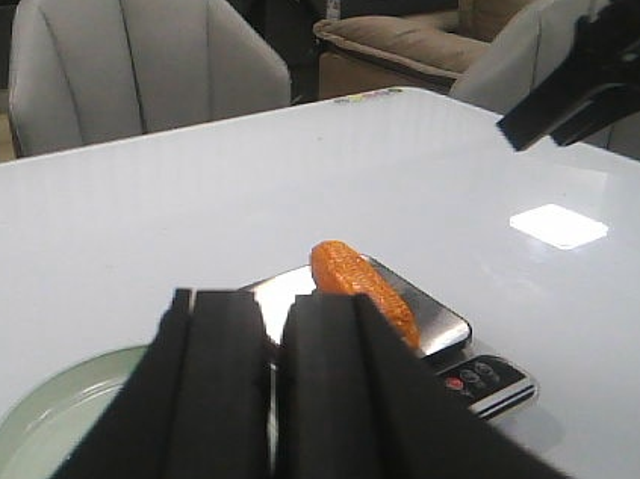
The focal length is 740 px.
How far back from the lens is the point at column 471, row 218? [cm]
79.6 centimeters
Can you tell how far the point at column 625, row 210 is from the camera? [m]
0.827 meters
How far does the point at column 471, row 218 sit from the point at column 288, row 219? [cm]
19.4 centimeters
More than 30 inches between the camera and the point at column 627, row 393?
no
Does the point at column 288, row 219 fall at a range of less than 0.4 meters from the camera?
no
